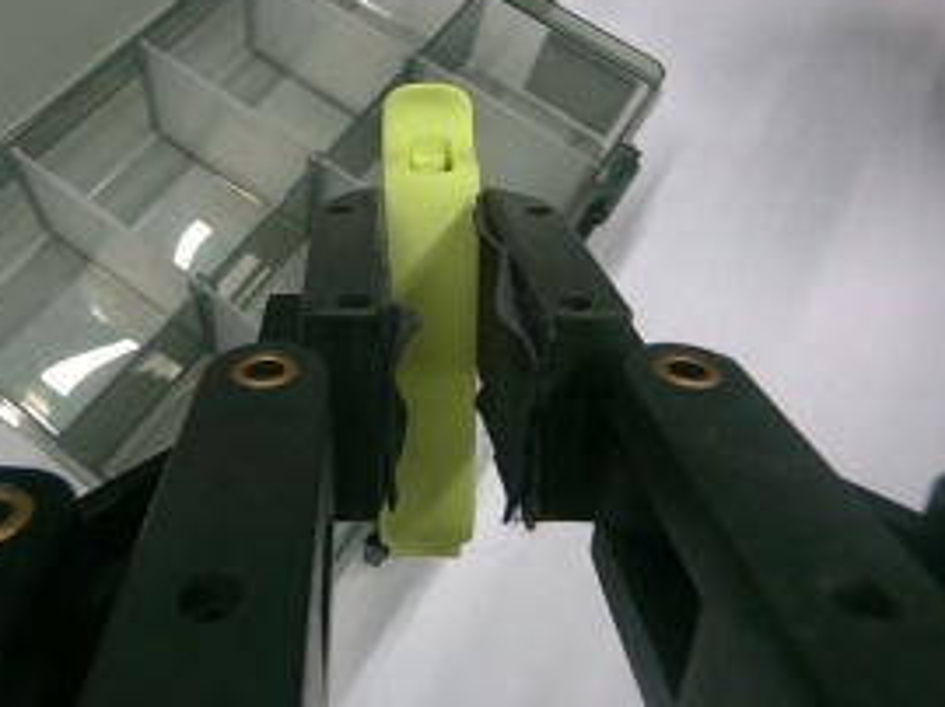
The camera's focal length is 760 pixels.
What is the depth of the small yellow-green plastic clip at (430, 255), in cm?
10.0
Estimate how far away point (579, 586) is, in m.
0.206
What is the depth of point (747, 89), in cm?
30.2
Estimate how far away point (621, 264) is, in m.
0.255
